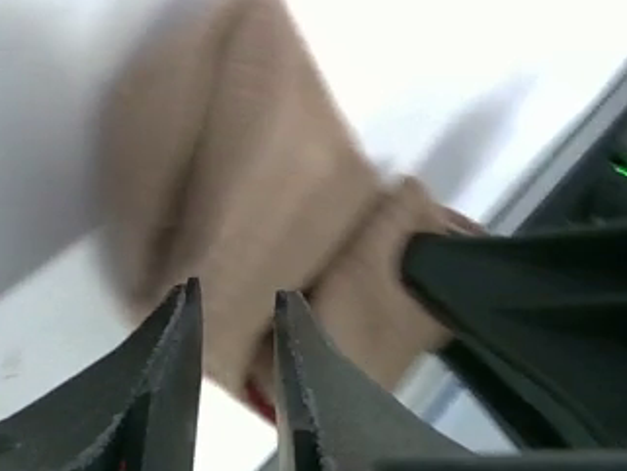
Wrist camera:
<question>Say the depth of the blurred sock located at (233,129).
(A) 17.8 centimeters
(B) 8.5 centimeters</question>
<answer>(A)</answer>
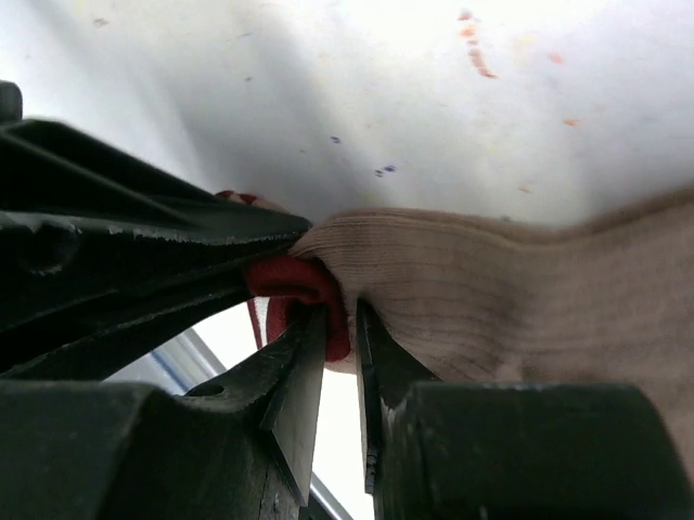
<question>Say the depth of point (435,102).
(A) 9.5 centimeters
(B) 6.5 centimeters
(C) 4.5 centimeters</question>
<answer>(A)</answer>
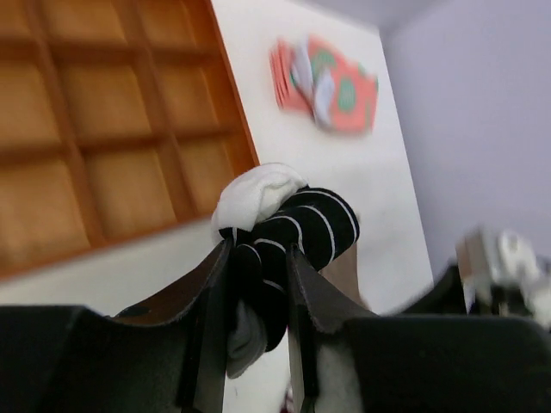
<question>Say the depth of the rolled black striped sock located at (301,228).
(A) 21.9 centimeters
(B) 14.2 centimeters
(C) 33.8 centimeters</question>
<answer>(B)</answer>
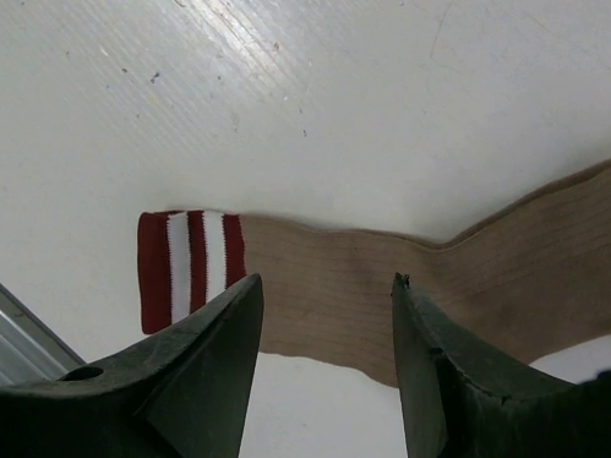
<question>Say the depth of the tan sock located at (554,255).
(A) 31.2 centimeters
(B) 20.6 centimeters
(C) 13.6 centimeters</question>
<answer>(B)</answer>
